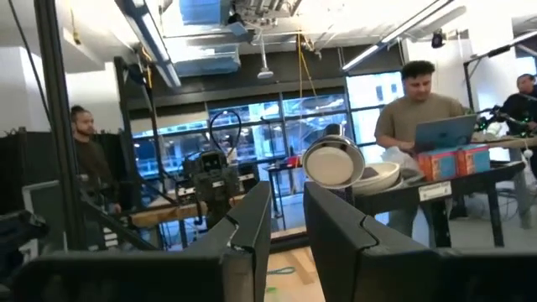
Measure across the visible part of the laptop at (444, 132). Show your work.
Real span ≈ 31.5 cm
Opposite edges: (415, 138), (473, 128)
Span in the image = √((473 − 415)² + (138 − 128)²) = 59 px
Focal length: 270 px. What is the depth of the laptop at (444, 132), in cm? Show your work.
Distance = focal length × real span / span in the image = 270 × 31.5 / 59 = 144.2 cm
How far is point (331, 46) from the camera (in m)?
4.828
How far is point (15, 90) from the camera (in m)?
3.264
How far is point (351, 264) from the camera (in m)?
0.067
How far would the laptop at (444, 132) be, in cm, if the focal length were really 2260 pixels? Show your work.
Distance = focal length × real span / span in the image = 2260 × 31.5 / 59 = 1206.6 cm
